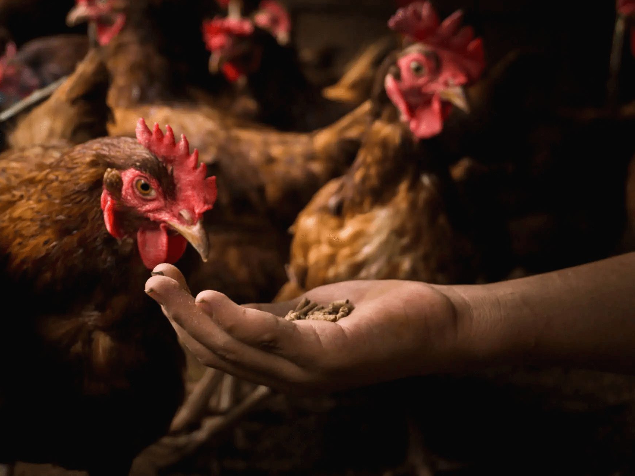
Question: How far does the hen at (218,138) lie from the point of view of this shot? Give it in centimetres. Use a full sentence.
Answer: The hen at (218,138) sits 71.4 cm from the camera.

